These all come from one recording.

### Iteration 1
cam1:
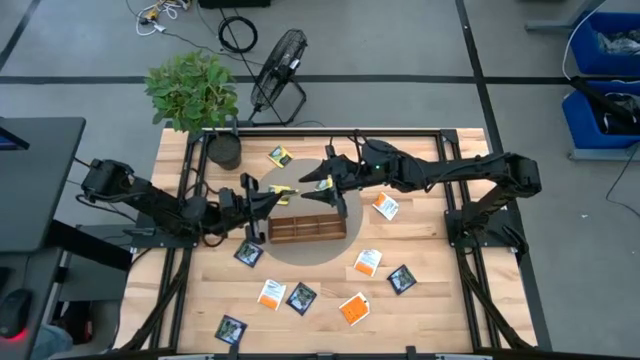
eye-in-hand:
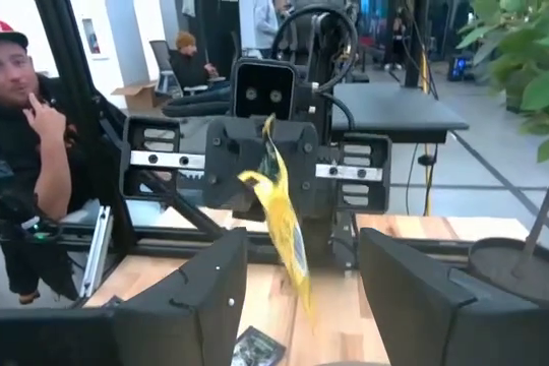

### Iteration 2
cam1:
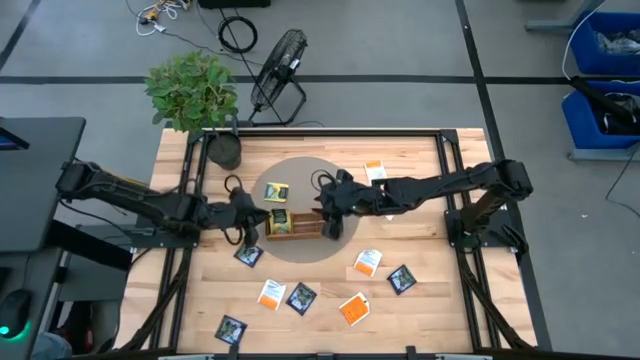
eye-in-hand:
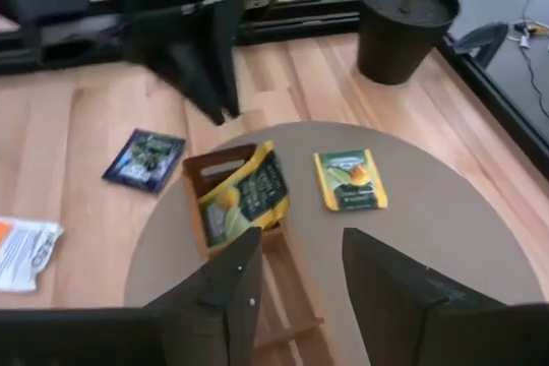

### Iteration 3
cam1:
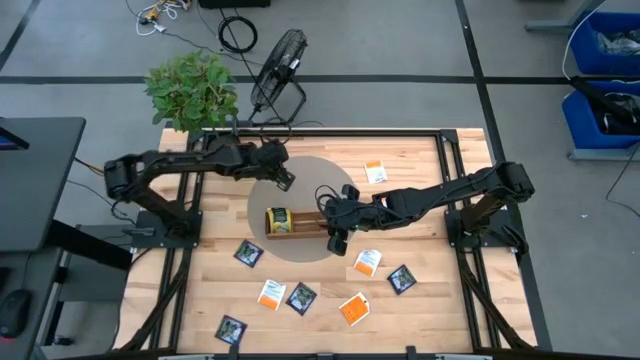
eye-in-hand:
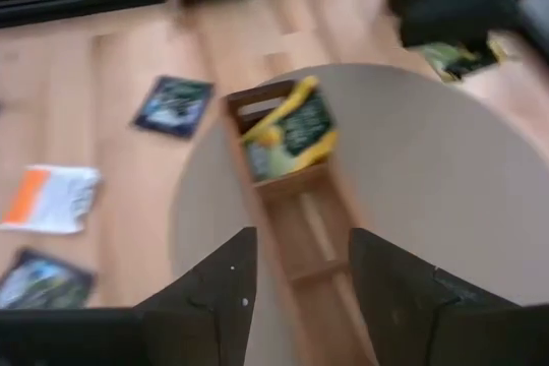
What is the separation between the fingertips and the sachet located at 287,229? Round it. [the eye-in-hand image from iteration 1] Roughly 1cm.
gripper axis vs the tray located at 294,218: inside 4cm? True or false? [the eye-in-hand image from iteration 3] False
